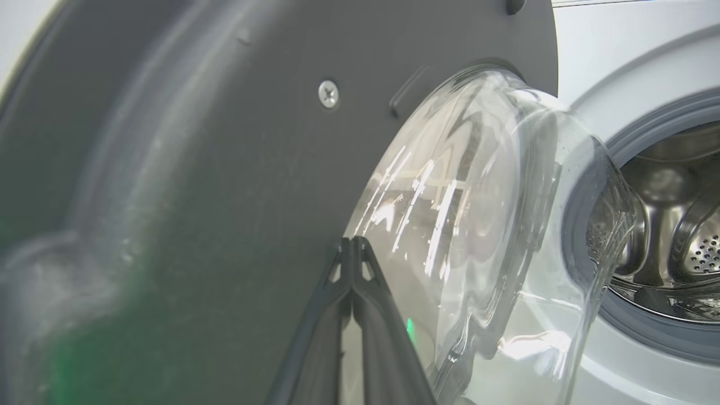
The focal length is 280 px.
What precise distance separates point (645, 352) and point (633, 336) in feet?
0.088

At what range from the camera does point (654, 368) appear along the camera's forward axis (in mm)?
336

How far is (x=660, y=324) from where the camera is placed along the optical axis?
1.072ft

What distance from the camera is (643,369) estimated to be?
1.122 ft

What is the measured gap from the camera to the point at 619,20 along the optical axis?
26.5 centimetres

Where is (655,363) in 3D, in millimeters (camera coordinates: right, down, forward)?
(391, 217, 335)

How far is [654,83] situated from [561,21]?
115mm

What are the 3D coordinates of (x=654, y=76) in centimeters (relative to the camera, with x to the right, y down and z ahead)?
(30.1, -12.4, 26.1)

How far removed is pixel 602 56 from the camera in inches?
11.00

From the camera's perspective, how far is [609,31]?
272mm

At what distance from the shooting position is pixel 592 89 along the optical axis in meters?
0.291

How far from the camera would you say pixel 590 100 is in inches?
11.80

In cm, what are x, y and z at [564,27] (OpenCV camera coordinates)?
(23.0, -19.1, 29.5)

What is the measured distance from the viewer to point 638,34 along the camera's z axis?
25.7cm
